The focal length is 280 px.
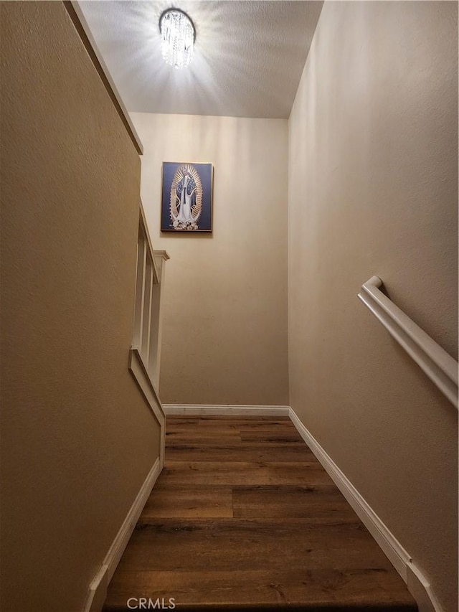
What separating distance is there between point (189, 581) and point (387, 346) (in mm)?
1123

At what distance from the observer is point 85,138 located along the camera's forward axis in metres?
0.85

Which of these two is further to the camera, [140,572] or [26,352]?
[140,572]

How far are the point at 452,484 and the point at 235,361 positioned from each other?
213 cm

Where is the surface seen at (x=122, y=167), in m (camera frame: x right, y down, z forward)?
(-0.43, -0.55, 1.13)

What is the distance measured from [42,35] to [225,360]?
99.9 inches

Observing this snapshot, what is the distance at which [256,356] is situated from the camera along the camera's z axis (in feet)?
9.40

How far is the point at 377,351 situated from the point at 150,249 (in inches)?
49.1

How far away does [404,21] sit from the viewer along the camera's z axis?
1.08 metres

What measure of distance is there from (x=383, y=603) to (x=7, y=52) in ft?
5.76

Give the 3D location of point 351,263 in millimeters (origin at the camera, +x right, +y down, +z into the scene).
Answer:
(652, -227, 1515)

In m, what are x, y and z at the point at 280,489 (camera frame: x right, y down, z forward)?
(0.27, 0.98, 1.51)

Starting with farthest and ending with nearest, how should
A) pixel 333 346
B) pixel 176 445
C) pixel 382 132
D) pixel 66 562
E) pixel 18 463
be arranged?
pixel 176 445
pixel 333 346
pixel 382 132
pixel 66 562
pixel 18 463

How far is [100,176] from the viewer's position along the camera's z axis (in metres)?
0.94

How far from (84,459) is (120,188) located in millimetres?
954

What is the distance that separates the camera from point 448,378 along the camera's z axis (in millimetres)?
778

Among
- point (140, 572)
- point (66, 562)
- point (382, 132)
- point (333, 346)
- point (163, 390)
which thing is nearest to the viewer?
point (66, 562)

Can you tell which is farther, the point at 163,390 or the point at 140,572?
the point at 163,390

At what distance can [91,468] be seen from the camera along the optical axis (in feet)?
2.87

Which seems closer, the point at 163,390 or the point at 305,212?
the point at 305,212

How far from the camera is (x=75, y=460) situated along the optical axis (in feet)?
2.59

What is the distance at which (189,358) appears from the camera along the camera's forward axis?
9.39 ft

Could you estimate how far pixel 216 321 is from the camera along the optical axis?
2912mm
